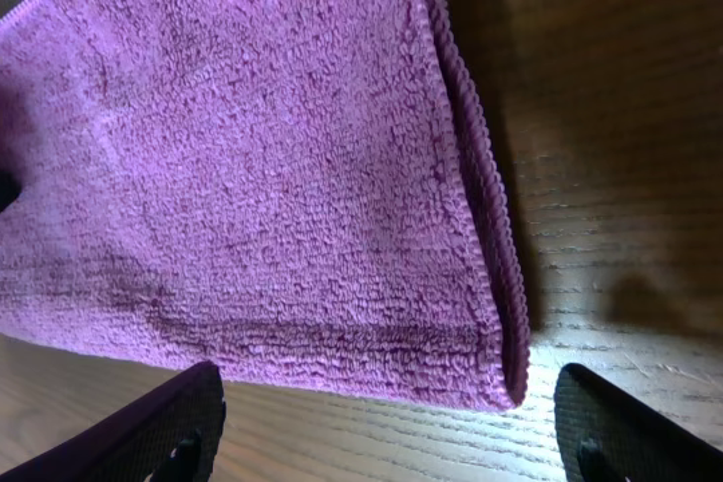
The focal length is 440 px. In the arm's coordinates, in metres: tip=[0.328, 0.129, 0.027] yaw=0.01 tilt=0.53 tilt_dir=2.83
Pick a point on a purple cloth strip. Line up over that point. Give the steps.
Purple cloth strip: at (252, 226)
Spot straight below the gripper: (415, 364)
Gap right in the picture ≈ -0.071 m
Gap up in the picture ≈ 0.024 m
Picture right, in the arm's axes = (cos(yaw), sin(yaw)) = (cos(0.01), sin(0.01)) = (1.000, 0.010)
Picture up, in the arm's axes = (-sin(yaw), cos(yaw)) = (-0.010, 1.000)
Move = gap right × picture right + gap up × picture up = -0.071 × (1.000, 0.010) + 0.024 × (-0.010, 1.000) = (-0.071, 0.023) m
New position = tip + move = (0.328, 0.129) + (-0.071, 0.023) = (0.257, 0.152) m
Length of the move = √((-0.071)² + 0.023²) = 0.075 m
Lined up before the move (within 0.02 m)? 0.075 ≥ 0.02, so no
